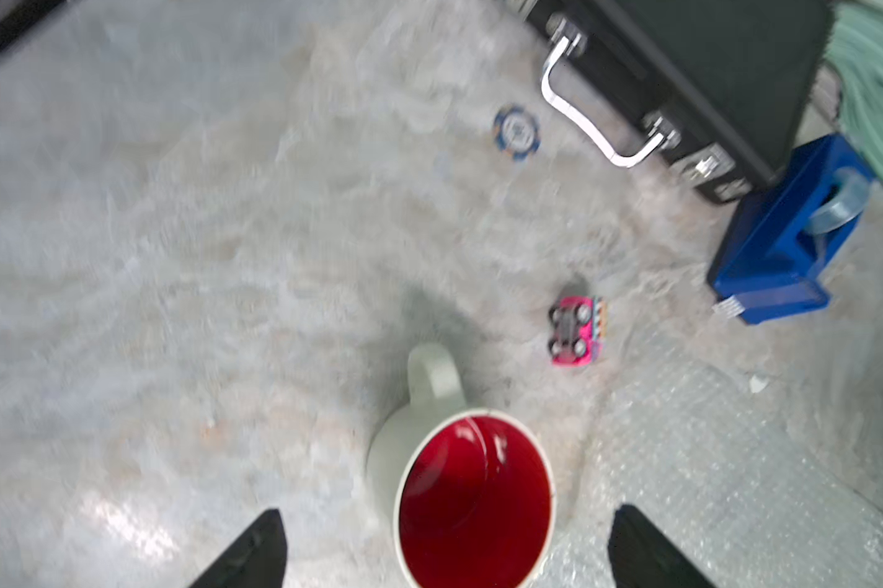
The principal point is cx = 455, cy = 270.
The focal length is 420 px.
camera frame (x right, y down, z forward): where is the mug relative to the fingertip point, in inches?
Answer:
[0.2, 2.4, 6.3]
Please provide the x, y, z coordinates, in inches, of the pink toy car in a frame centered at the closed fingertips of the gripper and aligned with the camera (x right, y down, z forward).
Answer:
[3.6, -1.1, 8.1]
